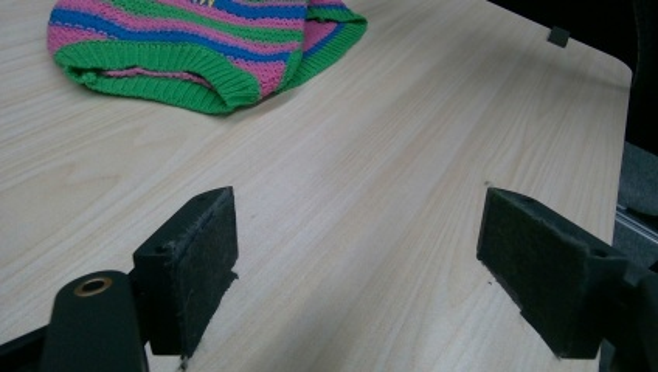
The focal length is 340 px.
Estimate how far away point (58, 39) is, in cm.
20.6
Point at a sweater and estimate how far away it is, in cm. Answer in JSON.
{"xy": [202, 47], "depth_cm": 22.1}
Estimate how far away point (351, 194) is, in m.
0.191
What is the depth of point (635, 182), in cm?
133.7
